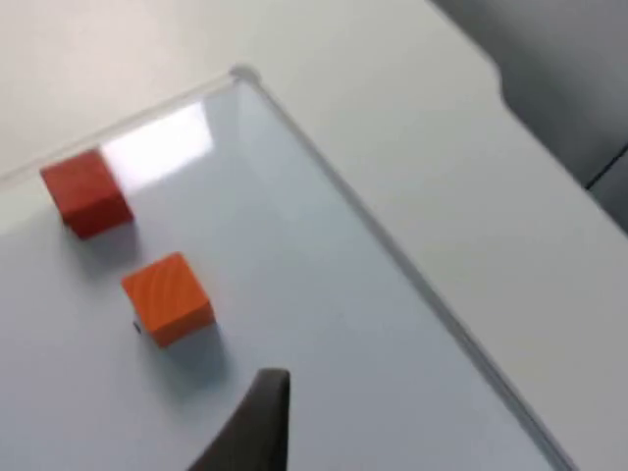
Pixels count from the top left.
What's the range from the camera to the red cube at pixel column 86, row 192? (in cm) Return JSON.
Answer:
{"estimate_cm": 45.2}
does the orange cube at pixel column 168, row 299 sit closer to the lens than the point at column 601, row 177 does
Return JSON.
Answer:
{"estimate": true}
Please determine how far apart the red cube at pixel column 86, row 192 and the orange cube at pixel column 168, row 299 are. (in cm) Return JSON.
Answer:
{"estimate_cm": 10.8}
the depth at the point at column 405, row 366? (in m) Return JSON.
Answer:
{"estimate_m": 0.474}
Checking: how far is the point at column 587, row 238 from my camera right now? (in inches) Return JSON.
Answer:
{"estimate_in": 21.3}
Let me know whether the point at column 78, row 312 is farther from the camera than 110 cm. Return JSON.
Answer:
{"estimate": false}
